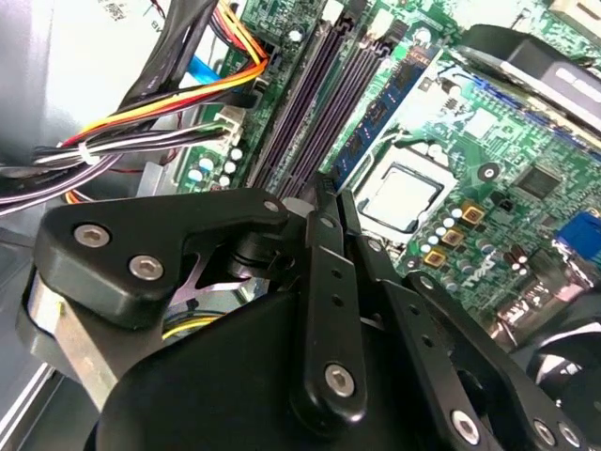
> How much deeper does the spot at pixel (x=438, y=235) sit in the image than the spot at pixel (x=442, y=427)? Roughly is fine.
16 cm
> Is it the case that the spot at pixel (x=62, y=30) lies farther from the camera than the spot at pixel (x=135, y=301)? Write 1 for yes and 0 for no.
1
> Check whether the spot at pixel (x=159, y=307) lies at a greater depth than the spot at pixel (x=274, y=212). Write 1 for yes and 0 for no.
0
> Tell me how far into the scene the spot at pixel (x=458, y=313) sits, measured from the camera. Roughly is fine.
11 cm
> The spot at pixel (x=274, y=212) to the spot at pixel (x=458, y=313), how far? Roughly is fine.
6 cm
